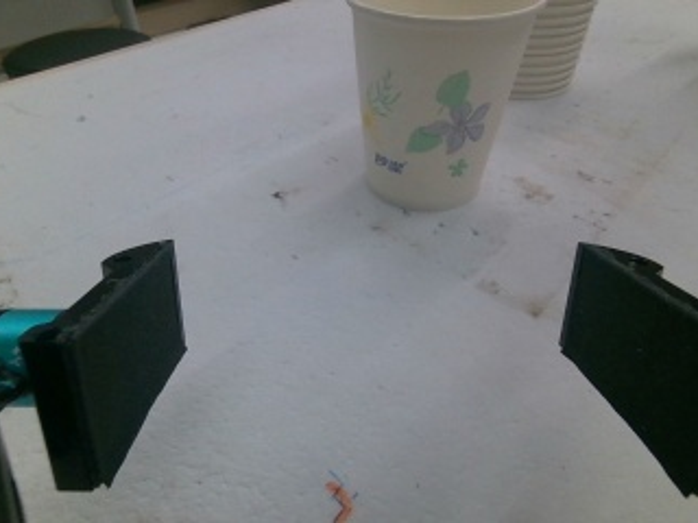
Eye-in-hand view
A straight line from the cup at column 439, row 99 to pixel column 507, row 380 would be 10.1 cm long.
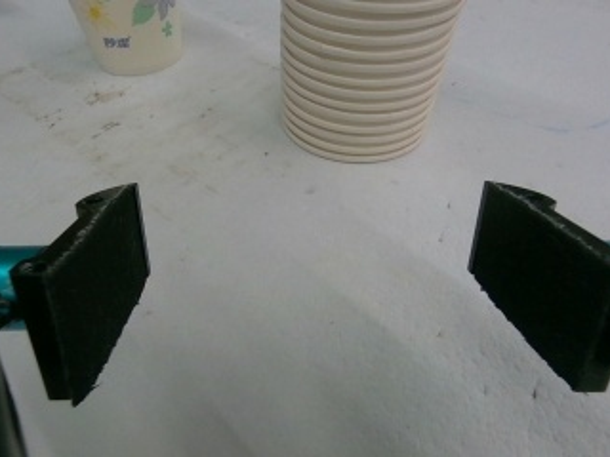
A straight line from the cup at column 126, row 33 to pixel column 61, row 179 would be 9.5 cm long.
